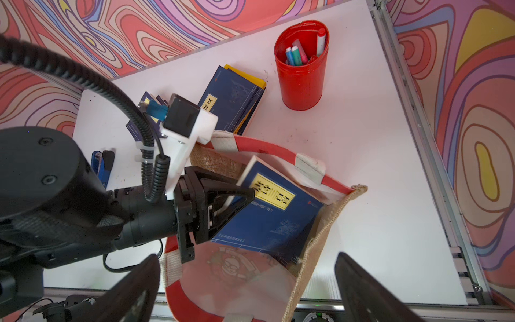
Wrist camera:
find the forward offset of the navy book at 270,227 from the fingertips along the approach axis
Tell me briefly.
17.3 cm along the approach axis.
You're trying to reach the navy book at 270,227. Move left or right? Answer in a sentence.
The answer is right.
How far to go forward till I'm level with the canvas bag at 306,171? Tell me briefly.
About 15.2 cm along the axis.
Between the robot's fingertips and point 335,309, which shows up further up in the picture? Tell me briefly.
In the picture, the robot's fingertips appear further up.
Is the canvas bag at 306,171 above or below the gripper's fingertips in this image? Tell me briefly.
The canvas bag at 306,171 appears above the gripper's fingertips in the image.
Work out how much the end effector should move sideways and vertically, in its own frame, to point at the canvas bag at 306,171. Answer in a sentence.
Go 7.7 cm right and 3.4 cm down.
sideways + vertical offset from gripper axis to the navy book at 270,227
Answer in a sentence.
Move 3.7 cm right and 15.2 cm down.
